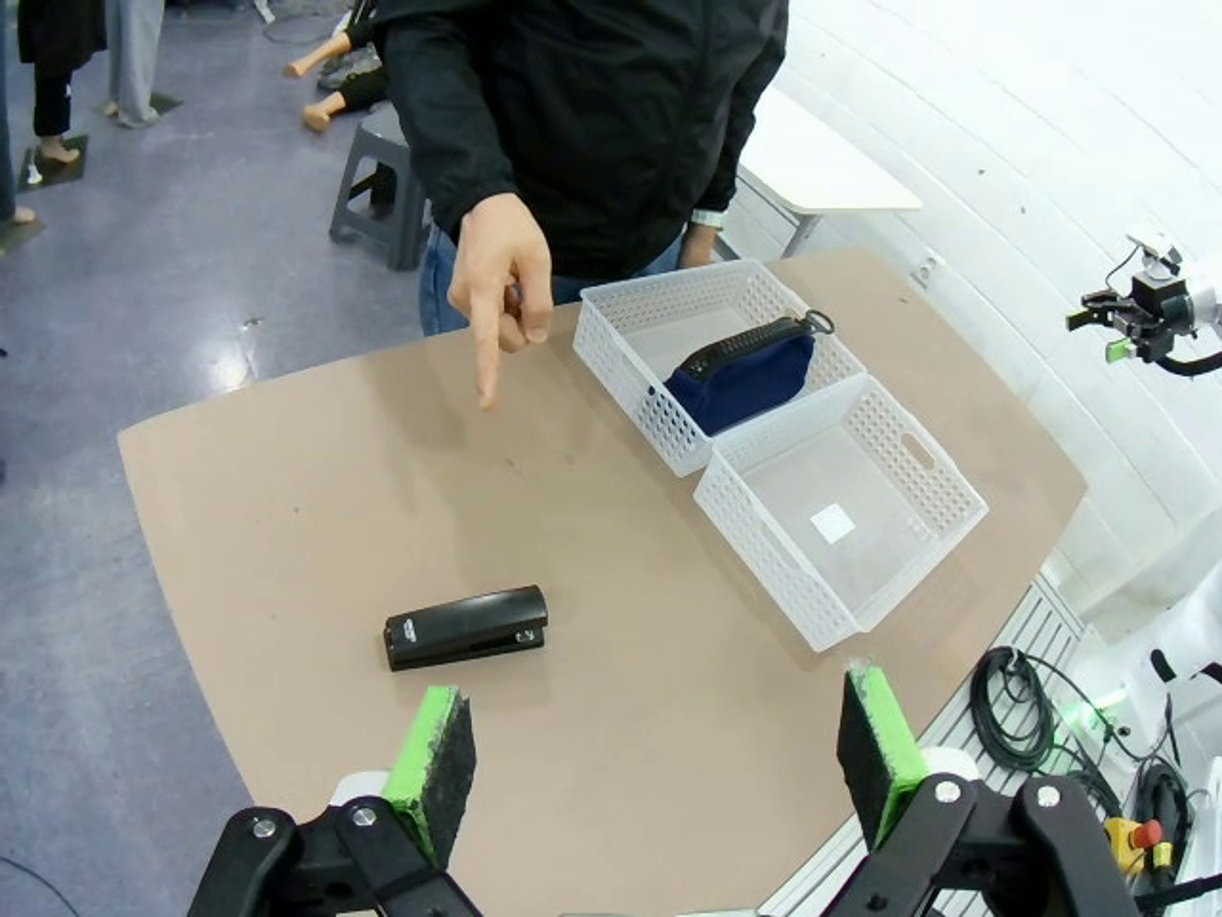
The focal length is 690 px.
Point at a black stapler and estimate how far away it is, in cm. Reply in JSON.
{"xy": [463, 623], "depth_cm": 46.5}
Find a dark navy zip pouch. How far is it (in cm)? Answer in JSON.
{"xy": [745, 373], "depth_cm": 70.1}
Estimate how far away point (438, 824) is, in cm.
10.8
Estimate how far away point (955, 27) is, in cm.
149.0
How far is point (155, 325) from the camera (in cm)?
157.5
